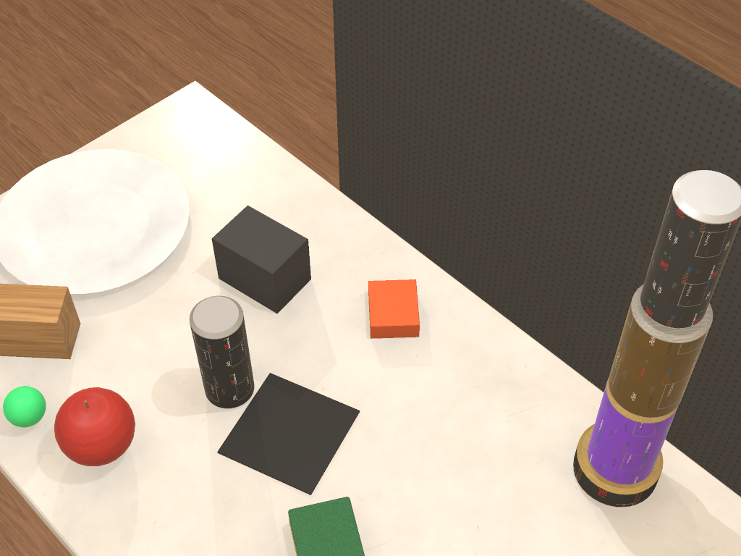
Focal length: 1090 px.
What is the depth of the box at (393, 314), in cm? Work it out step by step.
Actual size ≈ 6.8 cm
Edge pixels: (392, 280), (395, 337)
Apparent size = √((395 - 392)² + (337 - 280)²) = 57 px
Distance from the camera = focal length × actual size / apparent size = 1090 × 6.8 / 57 = 130.0 cm
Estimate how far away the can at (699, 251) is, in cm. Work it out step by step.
Actual size ≈ 5.2 cm
Edge pixels: (657, 238), (725, 259)
Apparent size = √((725 - 657)² + (259 - 238)²) = 71 px
Distance from the camera = focal length × actual size / apparent size = 1090 × 5.2 / 71 = 79.8 cm
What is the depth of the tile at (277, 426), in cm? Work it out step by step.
Actual size ≈ 10.8 cm
Edge pixels: (244, 411), (335, 452)
Apparent size = √((335 - 244)² + (452 - 411)²) = 100 px
Distance from the camera = focal length × actual size / apparent size = 1090 × 10.8 / 100 = 117.7 cm
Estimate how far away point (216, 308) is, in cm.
107.7
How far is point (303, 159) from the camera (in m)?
2.443
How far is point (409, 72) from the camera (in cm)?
158.2
